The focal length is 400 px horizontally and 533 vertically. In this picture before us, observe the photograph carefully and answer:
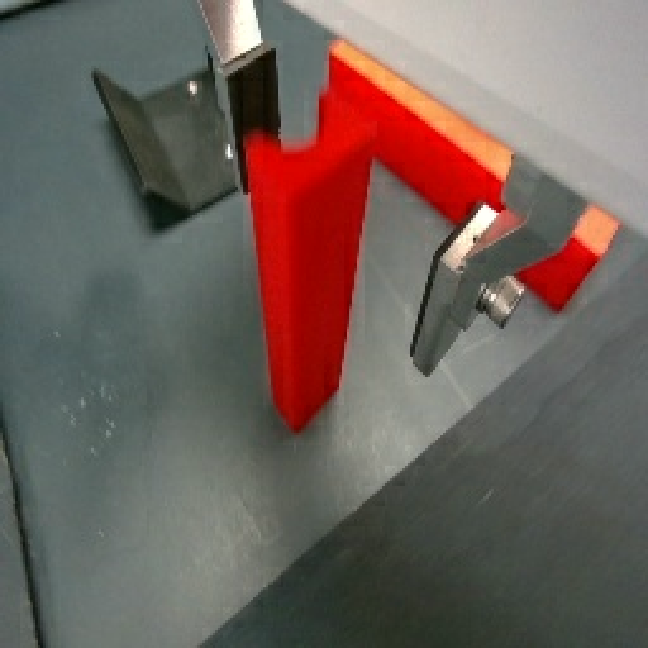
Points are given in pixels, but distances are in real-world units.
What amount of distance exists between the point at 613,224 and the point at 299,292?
0.736ft

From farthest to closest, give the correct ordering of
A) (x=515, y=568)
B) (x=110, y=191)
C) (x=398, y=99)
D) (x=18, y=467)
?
(x=110, y=191)
(x=398, y=99)
(x=18, y=467)
(x=515, y=568)

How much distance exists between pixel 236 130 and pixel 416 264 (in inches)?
7.21

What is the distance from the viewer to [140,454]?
0.767 ft

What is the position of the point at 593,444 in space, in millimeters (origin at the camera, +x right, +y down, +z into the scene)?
(128, 42, 181)

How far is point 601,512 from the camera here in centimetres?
15.3

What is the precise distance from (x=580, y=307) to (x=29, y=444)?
1.223ft

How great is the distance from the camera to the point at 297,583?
0.193 meters

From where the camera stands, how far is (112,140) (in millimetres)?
340

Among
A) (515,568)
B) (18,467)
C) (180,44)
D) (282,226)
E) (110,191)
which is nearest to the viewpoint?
(282,226)

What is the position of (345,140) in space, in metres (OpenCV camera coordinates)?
(0.009, -0.044, 0.125)

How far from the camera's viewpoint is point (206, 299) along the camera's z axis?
27.8 cm

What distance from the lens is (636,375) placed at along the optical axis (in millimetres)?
203

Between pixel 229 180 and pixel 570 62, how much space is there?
0.283 meters

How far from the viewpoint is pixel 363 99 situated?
31.7 cm

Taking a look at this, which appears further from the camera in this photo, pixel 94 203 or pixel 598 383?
pixel 94 203

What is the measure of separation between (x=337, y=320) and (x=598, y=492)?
12.2 centimetres

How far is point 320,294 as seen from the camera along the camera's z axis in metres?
0.163

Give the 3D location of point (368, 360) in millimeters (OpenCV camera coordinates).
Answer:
(34, 18, 263)

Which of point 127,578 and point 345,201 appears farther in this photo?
point 127,578

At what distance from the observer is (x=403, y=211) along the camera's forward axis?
317 millimetres

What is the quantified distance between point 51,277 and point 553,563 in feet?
1.061

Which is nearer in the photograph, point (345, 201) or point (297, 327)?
point (345, 201)
